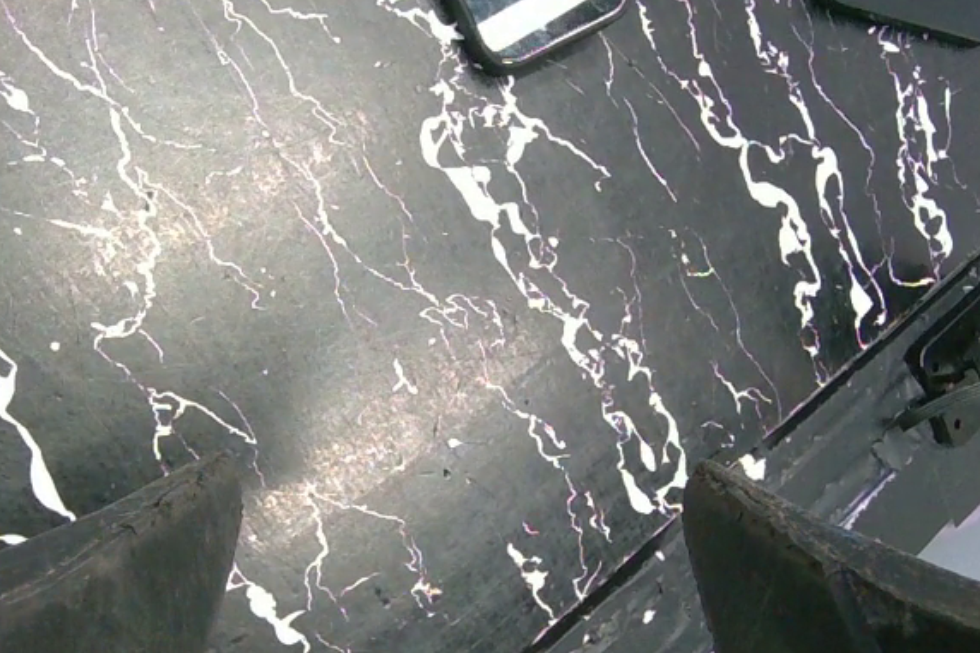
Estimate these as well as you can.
**Question:** How far would my fingertips travel in a straight line to get to the black phone at [528, 7]?
**Answer:** Approx. 9.5 in.

